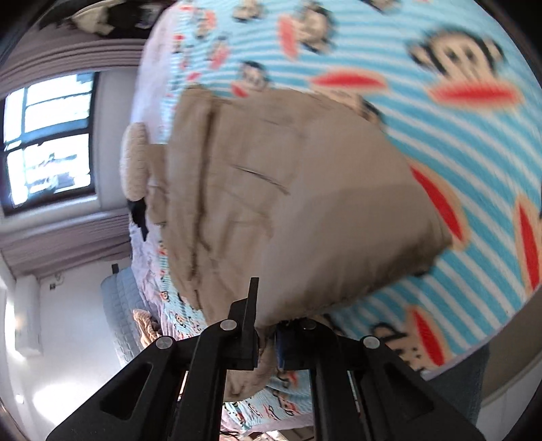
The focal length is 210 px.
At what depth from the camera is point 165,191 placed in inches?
18.63

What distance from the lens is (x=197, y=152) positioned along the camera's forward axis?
0.289 m

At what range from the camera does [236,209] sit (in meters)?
0.255

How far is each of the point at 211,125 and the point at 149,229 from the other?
0.884 metres

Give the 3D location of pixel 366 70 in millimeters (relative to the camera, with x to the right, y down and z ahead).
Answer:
(84, -134, 120)

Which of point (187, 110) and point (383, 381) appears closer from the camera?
point (383, 381)

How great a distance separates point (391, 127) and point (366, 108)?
28mm

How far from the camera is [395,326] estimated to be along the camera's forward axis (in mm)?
143

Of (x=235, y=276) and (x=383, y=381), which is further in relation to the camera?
(x=235, y=276)

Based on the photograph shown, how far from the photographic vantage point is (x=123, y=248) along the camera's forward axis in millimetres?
2097

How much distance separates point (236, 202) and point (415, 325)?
0.763 feet

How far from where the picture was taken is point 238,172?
243mm

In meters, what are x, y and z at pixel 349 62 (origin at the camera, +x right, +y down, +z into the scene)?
(0.074, -0.149, 0.128)

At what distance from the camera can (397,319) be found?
0.467 feet

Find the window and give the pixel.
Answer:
[47,139]

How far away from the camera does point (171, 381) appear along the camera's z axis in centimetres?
5.3

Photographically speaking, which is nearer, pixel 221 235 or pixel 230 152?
pixel 230 152

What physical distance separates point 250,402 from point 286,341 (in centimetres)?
60.6
